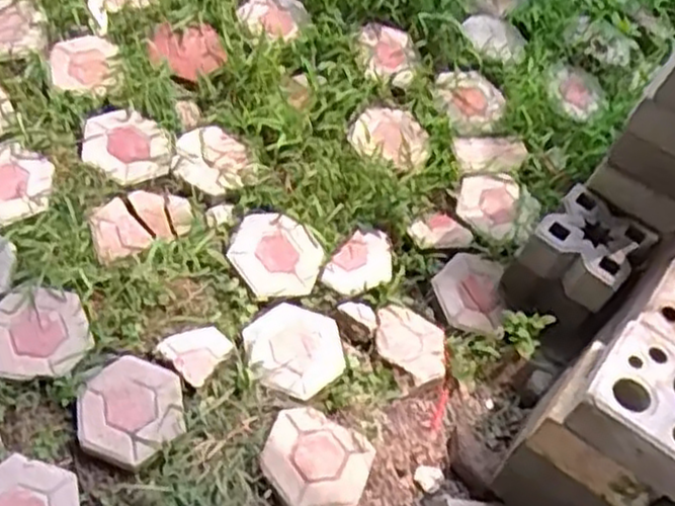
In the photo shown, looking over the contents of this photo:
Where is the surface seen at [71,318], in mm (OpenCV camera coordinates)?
(-514, 126, 1484)

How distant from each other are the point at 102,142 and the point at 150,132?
109mm

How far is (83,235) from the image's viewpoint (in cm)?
156.5

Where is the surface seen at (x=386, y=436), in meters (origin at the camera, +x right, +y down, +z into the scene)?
(0.094, 0.360, 1.551)

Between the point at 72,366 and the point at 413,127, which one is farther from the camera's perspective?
the point at 413,127

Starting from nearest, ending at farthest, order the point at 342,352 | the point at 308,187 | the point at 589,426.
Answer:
1. the point at 589,426
2. the point at 342,352
3. the point at 308,187

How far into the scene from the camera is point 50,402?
4.666 ft

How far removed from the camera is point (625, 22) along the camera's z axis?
2.127 meters

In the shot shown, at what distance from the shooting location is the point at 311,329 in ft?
5.158

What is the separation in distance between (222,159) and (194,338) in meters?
0.435

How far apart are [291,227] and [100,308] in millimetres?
447

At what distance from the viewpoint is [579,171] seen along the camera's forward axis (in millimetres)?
1873

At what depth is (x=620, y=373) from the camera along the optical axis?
4.050 ft

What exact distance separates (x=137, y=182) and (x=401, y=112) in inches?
26.55

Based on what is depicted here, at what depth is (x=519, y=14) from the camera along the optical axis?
2136mm

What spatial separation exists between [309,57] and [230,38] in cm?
20.3

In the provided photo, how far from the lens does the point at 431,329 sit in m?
1.682

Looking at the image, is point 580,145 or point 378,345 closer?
point 378,345

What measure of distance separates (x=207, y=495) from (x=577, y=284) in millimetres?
838

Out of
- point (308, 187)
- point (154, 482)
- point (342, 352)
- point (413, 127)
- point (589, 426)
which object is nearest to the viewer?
point (589, 426)

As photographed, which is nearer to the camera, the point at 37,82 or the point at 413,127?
the point at 37,82

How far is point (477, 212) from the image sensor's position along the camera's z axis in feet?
6.124

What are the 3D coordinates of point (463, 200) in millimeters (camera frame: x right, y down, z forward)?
(293, -121, 1860)
